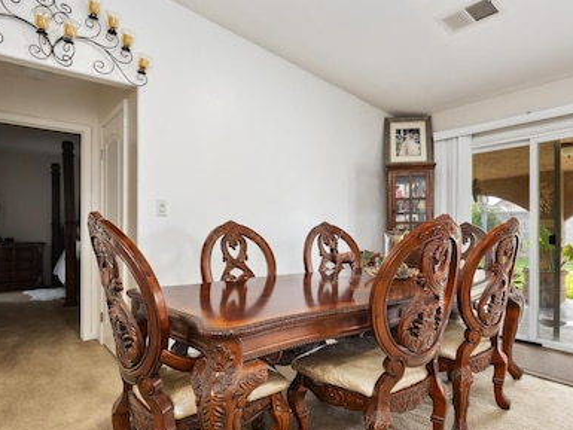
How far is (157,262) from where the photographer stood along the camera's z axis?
105 inches

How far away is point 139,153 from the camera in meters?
2.65

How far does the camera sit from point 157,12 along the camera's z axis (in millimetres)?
2778

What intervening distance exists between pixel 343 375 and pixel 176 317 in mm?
674

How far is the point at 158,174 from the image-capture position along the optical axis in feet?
8.89

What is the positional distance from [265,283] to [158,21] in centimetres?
201

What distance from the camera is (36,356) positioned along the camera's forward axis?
3131 millimetres

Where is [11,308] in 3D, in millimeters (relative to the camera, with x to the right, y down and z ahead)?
(-3415, 1203, 5049)

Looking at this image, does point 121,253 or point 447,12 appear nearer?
point 121,253

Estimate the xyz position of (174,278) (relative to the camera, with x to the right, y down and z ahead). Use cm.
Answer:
(-77, 46, 273)

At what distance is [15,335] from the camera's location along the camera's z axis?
376 cm

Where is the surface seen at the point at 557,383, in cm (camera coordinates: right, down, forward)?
(186, 115, 229)

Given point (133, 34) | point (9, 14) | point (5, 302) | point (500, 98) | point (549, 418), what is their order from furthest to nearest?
point (5, 302)
point (500, 98)
point (133, 34)
point (9, 14)
point (549, 418)

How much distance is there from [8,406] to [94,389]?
423 millimetres

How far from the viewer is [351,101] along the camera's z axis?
3863mm

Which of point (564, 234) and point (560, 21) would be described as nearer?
point (560, 21)

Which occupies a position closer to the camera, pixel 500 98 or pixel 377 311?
pixel 377 311

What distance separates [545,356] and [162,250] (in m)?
3.15

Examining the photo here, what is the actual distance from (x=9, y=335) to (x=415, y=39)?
175 inches

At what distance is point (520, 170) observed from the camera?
11.1ft

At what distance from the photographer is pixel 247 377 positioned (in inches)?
44.9

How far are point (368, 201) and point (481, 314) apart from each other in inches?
95.1

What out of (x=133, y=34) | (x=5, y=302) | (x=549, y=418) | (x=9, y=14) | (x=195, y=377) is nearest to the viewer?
(x=195, y=377)
